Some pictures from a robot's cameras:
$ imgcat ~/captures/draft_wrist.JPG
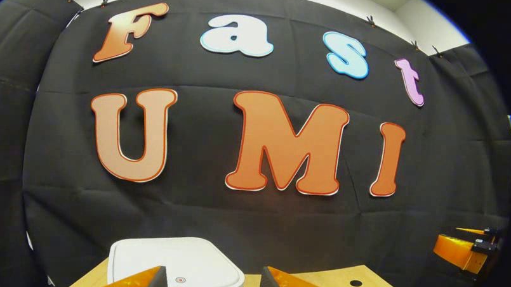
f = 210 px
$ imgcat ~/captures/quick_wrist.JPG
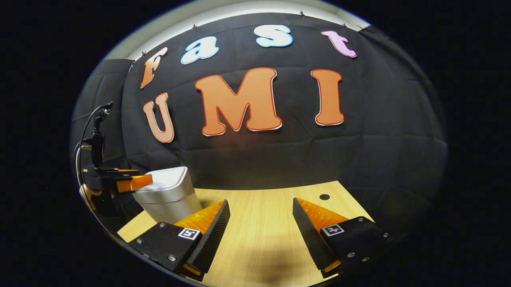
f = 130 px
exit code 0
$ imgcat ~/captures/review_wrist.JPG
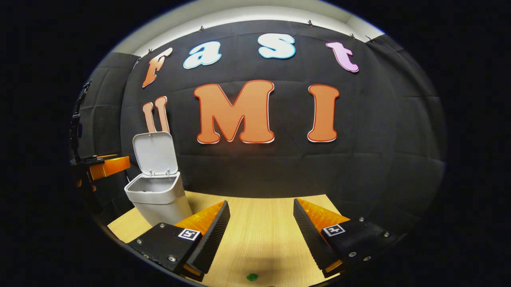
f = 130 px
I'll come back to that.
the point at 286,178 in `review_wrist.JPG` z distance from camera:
63.9 cm.
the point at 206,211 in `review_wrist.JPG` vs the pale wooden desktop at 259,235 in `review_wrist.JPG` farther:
The pale wooden desktop at 259,235 in `review_wrist.JPG`.
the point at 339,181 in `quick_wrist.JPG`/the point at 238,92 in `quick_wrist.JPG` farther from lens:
The point at 339,181 in `quick_wrist.JPG`.
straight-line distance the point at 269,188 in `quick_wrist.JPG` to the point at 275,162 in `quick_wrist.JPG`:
18.1 cm.
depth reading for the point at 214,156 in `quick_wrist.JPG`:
56.0 cm.
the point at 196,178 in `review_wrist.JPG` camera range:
68.7 cm.
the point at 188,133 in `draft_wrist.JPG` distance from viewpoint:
55.8 cm.
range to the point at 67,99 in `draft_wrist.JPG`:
48.4 cm.
